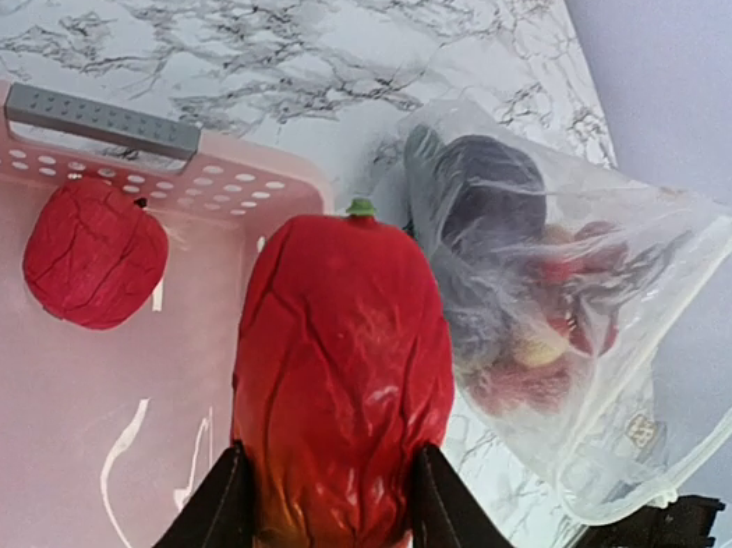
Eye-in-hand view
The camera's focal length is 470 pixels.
Fingertips: closer than 8 centimeters to the pink basket at <6, 407>? (Y/N)
=> N.
